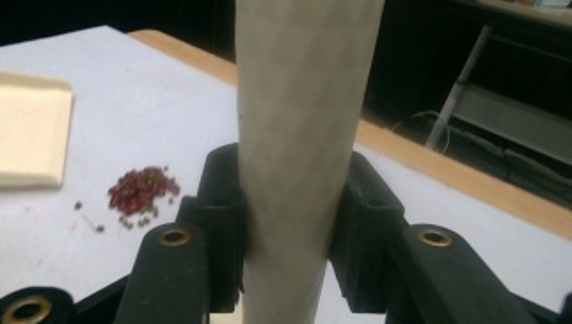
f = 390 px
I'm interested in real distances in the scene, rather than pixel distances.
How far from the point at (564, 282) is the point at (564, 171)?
About 1693 mm.
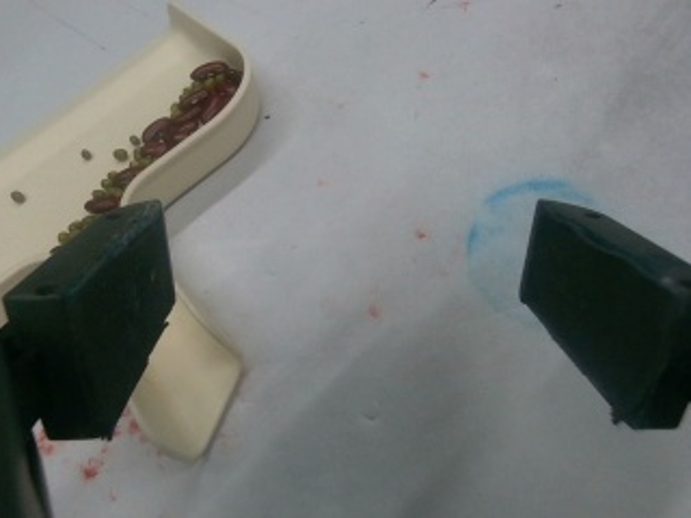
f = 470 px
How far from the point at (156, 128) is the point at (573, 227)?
About 167 mm.
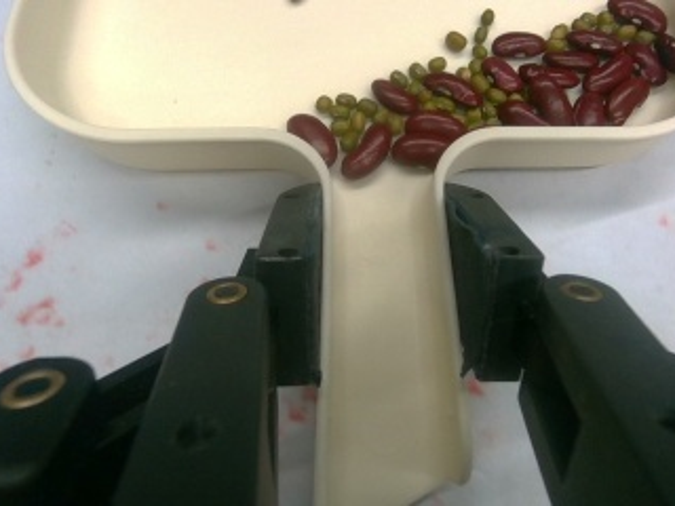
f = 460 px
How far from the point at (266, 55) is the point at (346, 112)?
About 32 mm.
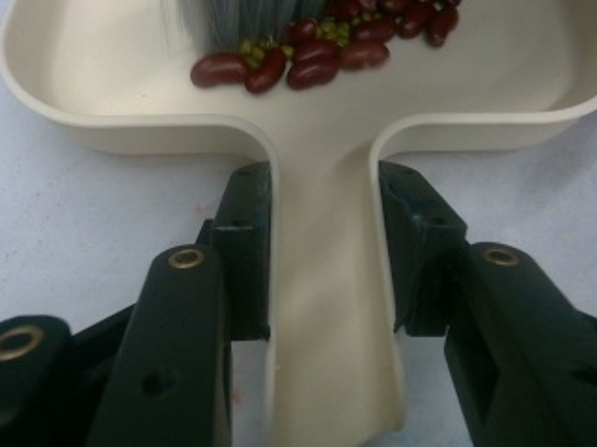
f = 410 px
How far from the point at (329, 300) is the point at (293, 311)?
About 9 mm.
